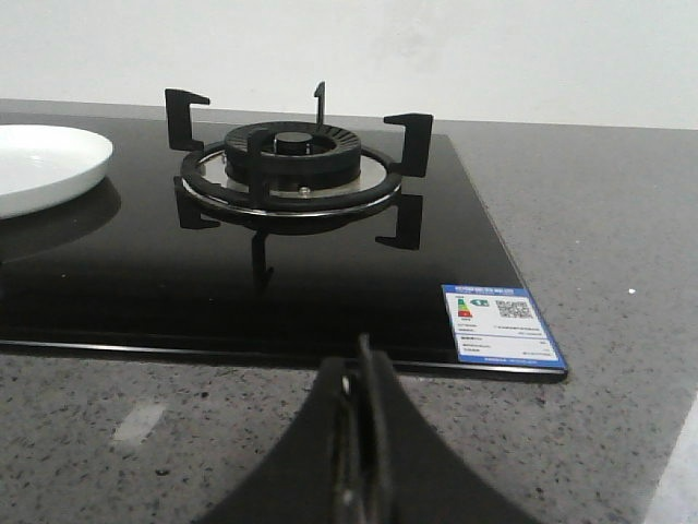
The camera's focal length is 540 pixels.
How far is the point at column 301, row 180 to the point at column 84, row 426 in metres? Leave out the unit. 0.235
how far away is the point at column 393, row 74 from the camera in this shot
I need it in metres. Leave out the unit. 0.682
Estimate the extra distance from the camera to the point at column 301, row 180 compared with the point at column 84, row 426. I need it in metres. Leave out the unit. 0.194
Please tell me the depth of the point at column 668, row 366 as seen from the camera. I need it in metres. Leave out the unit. 0.252
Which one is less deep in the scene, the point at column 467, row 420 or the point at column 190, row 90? point at column 467, row 420
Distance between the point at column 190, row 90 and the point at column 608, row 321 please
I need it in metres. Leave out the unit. 0.585
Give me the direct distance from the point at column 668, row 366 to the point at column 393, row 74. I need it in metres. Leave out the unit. 0.518
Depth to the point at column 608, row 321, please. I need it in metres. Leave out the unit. 0.283
